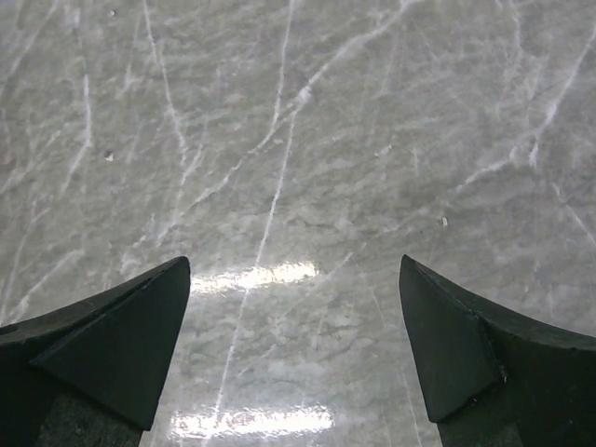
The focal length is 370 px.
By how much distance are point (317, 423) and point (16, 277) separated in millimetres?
371

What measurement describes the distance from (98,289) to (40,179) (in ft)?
0.55

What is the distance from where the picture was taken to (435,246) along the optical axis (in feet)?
1.01

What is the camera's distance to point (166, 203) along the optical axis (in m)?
0.38

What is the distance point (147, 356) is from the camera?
0.363 feet

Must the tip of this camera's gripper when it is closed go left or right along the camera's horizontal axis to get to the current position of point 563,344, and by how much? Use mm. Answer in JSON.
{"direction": "right", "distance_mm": 52}

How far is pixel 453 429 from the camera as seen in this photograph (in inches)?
3.72

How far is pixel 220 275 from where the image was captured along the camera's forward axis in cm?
35.0

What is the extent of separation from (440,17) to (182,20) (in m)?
0.29

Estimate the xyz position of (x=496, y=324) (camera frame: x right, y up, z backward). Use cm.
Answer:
(4.2, -2.3, -8.1)

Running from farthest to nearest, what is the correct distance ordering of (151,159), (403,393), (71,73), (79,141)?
(71,73)
(79,141)
(151,159)
(403,393)

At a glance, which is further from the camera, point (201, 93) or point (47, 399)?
point (201, 93)

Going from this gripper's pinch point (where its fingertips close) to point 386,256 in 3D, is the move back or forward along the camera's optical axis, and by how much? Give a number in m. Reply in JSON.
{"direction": "forward", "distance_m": 0.167}

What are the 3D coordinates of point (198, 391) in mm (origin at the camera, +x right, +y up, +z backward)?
(-97, -154, -332)

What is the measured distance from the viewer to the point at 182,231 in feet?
1.22

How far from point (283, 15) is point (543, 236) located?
0.34 m

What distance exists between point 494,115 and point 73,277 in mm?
451

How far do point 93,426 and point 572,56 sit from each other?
41.0cm

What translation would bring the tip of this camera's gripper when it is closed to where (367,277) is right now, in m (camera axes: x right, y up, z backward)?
(0.059, -0.030, -0.167)

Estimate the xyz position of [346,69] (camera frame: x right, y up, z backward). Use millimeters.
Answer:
(42, 152, -365)

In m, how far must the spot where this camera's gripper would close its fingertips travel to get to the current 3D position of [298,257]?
0.19

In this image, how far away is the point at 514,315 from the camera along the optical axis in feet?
0.29

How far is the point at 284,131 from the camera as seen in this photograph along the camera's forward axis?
0.37 meters

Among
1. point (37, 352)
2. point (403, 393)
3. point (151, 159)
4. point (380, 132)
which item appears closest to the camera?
point (37, 352)

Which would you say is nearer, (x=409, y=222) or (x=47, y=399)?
(x=47, y=399)

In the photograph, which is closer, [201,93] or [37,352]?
[37,352]

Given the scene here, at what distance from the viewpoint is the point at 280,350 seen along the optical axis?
1.054 feet
